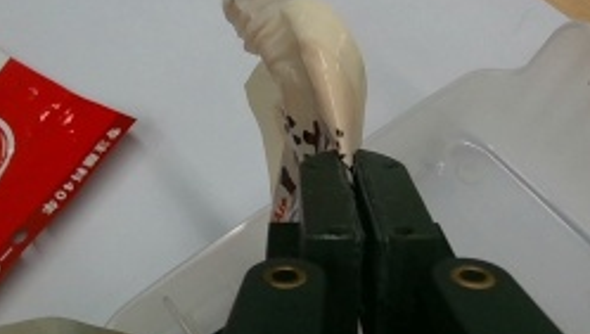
Input: What's the additional depth of point (531, 275) compared with the cream pouch at pixel (304, 79) in centimeters?
Output: Approximately 11.2 cm.
Input: Camera distance of point (358, 195) in centimeters?
Output: Approximately 9.6 cm.
Input: Depth of point (36, 280) from the viewer in centimeters?
Output: Approximately 24.0 cm.
Input: So how far is point (531, 275) from the cream pouch at pixel (304, 79) in centimeters?
Output: Approximately 17.5 cm.
